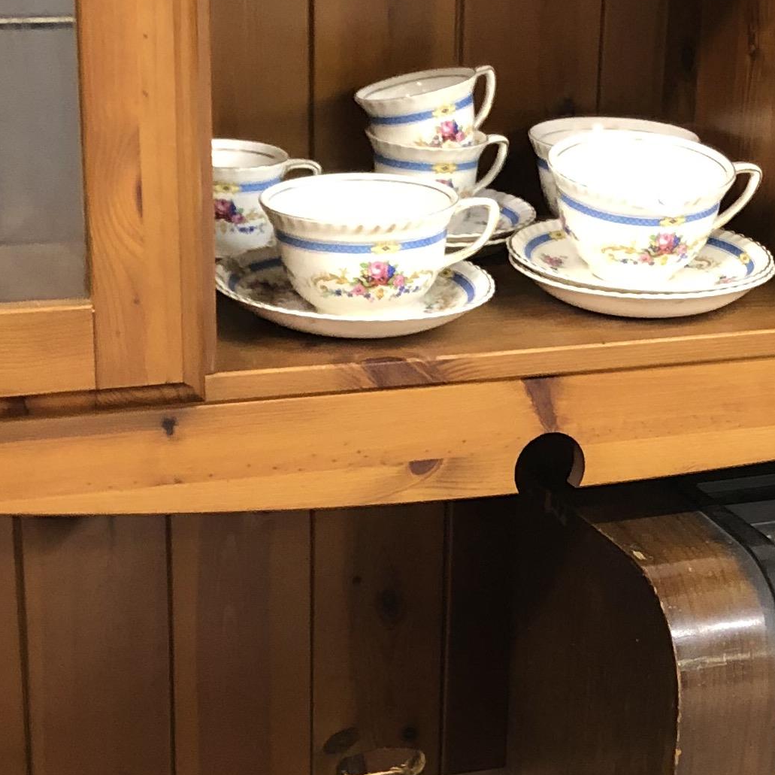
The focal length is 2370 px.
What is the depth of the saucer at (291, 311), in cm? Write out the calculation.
Endpoints: (215, 290), (494, 292)
Physical size ≈ 14.7 cm
Size in pixels = sqrt((494 - 215)^2 + (292 - 290)^2) = 279 px
Depth = focal length * physical size / size in pixels = 2370 * 14.7 / 279 = 124.9 cm
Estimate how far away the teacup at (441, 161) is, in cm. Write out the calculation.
Endpoints: (374, 169), (508, 149)
Physical size ≈ 7.9 cm
Size in pixels = sqrt((508 - 374)^2 + (169 - 149)^2) = 135 px
Depth = focal length * physical size / size in pixels = 2370 * 7.9 / 135 = 138.7 cm
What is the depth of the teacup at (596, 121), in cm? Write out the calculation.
Endpoints: (544, 191), (693, 130)
Physical size ≈ 9.4 cm
Size in pixels = sqrt((693 - 544)^2 + (191 - 130)^2) = 161 px
Depth = focal length * physical size / size in pixels = 2370 * 9.4 / 161 = 138.4 cm
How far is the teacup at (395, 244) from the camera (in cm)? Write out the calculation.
Endpoints: (263, 208), (498, 208)
Physical size ≈ 12.0 cm
Size in pixels = 498 - 263 = 235 px
Depth = focal length * physical size / size in pixels = 2370 * 12.0 / 235 = 121.0 cm
